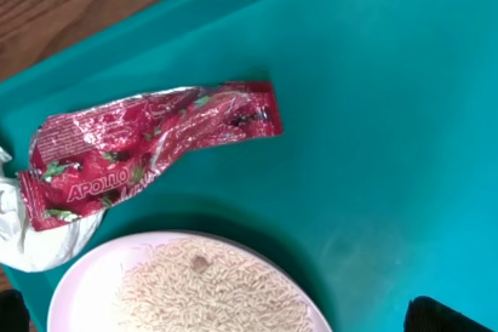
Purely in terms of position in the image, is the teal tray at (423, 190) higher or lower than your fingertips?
higher
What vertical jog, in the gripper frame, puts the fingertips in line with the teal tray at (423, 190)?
24 mm down
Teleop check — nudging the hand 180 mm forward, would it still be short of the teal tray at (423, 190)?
no
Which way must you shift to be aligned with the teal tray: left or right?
right
